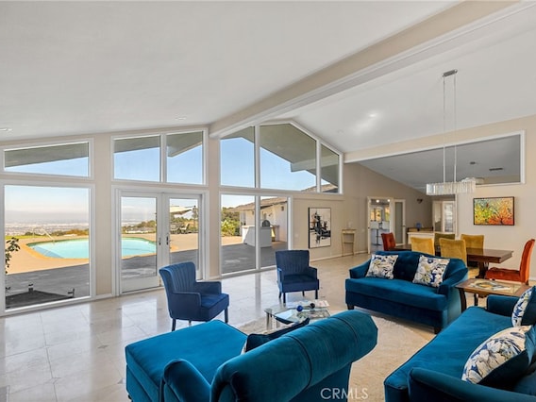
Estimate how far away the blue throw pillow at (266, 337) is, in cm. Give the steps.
Edges: (242, 349), (310, 319)
Actual span ≈ 41.9 cm
Apparent span = √((310 - 242)² + (349 - 319)²) = 74 px
Focal length ≈ 300 px
Depth = focal length · actual span / apparent span = 300 · 41.9 / 74 = 169.9 cm
